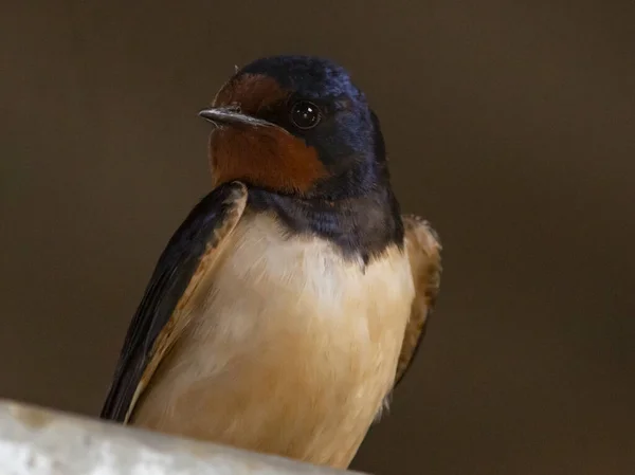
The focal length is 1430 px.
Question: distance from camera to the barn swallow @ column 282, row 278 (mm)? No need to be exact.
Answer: approximately 219 millimetres

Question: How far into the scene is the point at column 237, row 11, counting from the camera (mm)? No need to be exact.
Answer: approximately 301 millimetres

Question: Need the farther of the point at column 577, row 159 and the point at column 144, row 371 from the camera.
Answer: the point at column 577, row 159

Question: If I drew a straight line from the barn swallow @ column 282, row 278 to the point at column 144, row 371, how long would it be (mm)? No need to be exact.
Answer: approximately 28 millimetres

